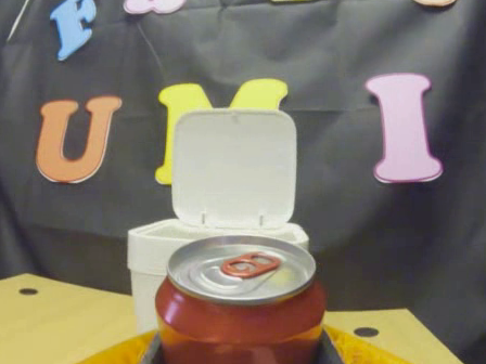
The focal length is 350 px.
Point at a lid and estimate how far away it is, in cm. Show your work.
Location: (233, 142)
Edges: (173, 166), (295, 170)
Span in pixels = √((295 − 173)² + (170 − 166)²) = 122 px
Real span ≈ 18.6 cm
Depth = focal length × real span ÷ span in pixels = 350 × 18.6 ÷ 122 = 53.4 cm
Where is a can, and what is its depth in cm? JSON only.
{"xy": [238, 299], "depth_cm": 9.9}
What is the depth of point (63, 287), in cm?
84.9
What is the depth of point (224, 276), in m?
0.110
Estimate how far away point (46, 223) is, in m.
0.941
